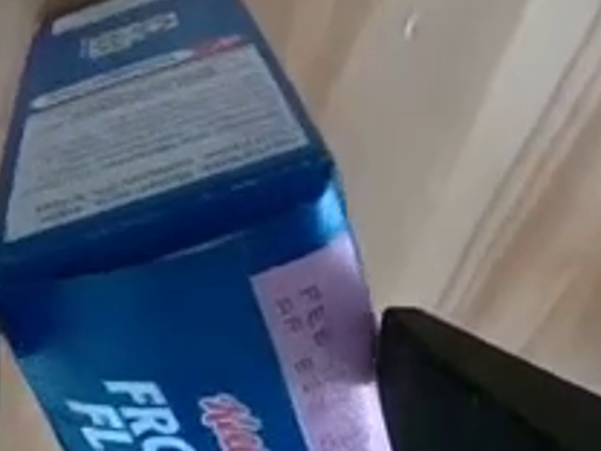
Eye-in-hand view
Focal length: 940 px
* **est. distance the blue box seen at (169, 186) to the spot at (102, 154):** 0.018 meters.
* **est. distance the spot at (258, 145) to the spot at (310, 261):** 0.014 meters.
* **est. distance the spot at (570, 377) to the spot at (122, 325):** 0.207 meters.
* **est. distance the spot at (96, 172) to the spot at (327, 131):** 0.129 meters.
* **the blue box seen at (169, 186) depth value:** 0.101 meters.
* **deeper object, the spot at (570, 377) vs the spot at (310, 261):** The spot at (570, 377).
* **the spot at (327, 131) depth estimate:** 0.235 meters.
